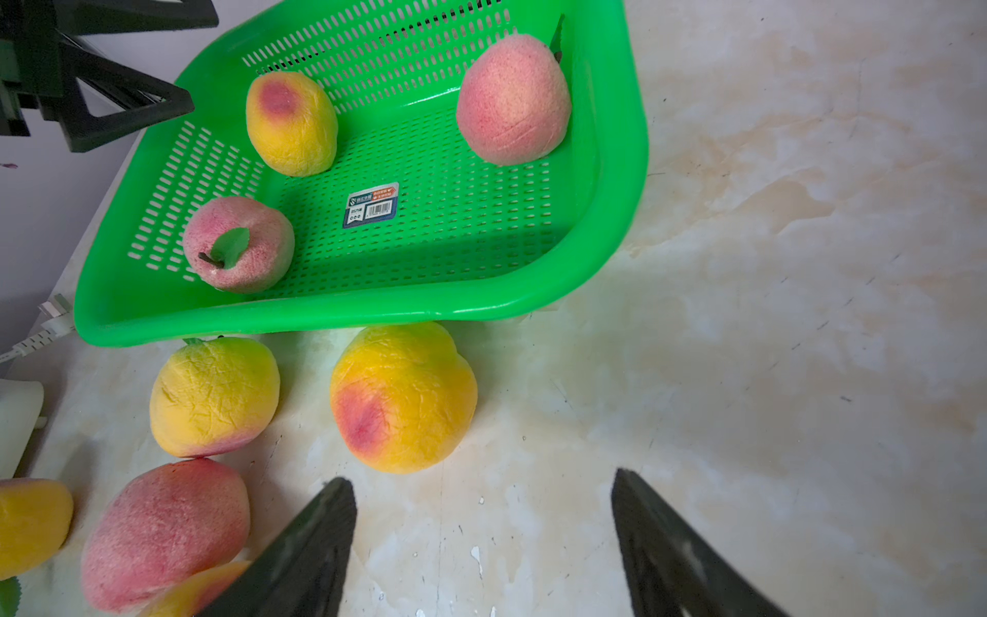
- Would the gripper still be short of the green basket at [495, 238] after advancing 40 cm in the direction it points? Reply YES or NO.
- NO
